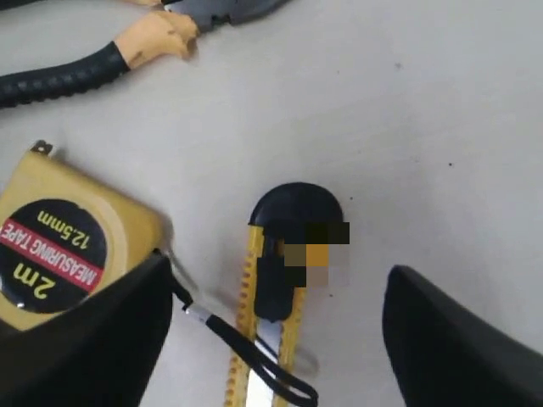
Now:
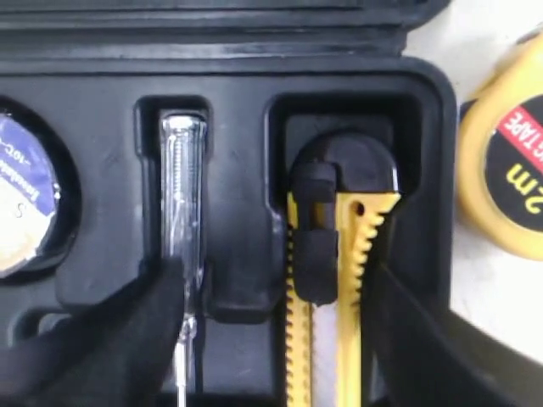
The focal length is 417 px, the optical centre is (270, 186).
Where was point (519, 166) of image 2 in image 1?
[22, 264]
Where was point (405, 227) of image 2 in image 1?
out of view
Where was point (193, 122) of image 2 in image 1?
out of view
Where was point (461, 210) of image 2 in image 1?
out of view
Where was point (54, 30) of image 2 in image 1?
out of view
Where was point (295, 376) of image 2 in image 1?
out of view
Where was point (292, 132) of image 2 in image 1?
out of view
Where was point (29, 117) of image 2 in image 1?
out of view
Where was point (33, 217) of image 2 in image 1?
out of view
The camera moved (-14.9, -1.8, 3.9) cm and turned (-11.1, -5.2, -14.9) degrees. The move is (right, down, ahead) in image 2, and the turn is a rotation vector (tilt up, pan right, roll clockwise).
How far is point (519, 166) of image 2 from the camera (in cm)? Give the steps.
Match in image 1: (22, 264)
Lens distortion: small
With the camera's turn undone = (22, 264) rotated by (11.1, 5.2, 14.9) degrees = (70, 123)
Disparity in x = 70 - 519 = -449 px
Pixels from centre = 70 - 270 = -200 px
Depth = (focal length * move right - pixels from centre * move ahead) / disparity = (417 * (-14.9) - (-200) * 3.9) / (-449) = (-6213.3 - (-780)) / (-449) = -5433.3 / (-449) = 12.1 cm
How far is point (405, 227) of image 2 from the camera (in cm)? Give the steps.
Match in image 1: out of view, so can't triangulate
Estimated depth: about 12.4 cm
